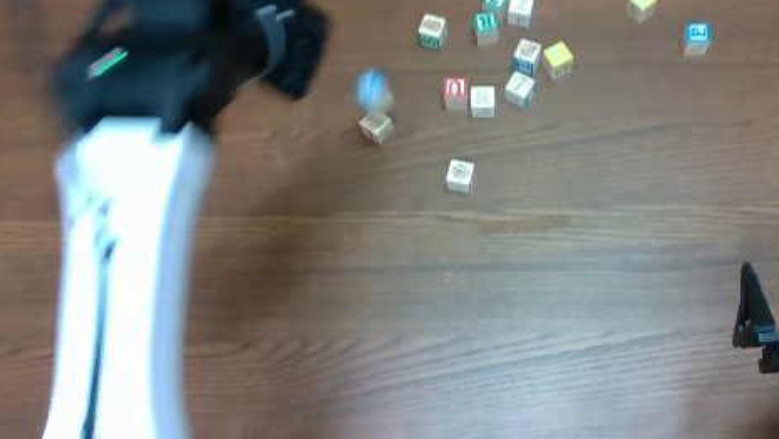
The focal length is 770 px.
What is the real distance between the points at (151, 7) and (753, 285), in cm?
54.8
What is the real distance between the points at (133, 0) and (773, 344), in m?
0.57
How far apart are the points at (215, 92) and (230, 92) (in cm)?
2.5
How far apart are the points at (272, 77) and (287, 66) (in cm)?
1.7
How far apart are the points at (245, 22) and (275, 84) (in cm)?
7.5
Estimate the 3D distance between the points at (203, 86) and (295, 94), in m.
0.17
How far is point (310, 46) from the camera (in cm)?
58.8
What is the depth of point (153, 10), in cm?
46.8
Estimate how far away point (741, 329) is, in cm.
73.9
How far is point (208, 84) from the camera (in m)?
0.44
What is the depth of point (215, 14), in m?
0.52
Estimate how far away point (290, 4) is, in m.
0.59
